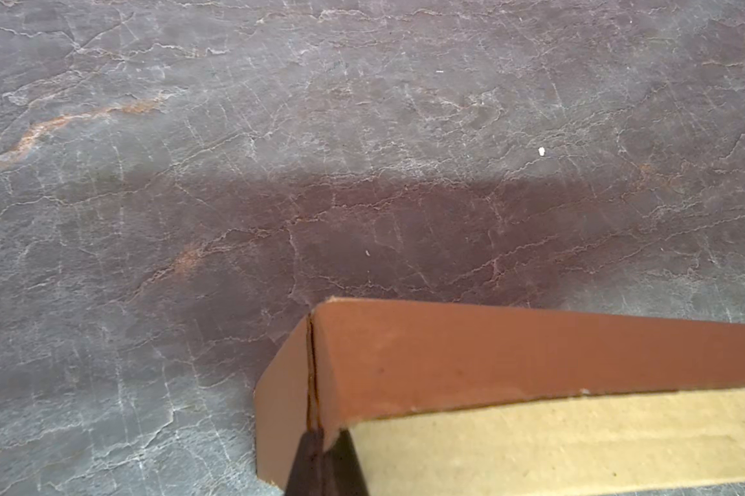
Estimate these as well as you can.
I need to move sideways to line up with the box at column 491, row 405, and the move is 38 millimeters right.
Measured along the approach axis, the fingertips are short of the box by 7 millimeters.
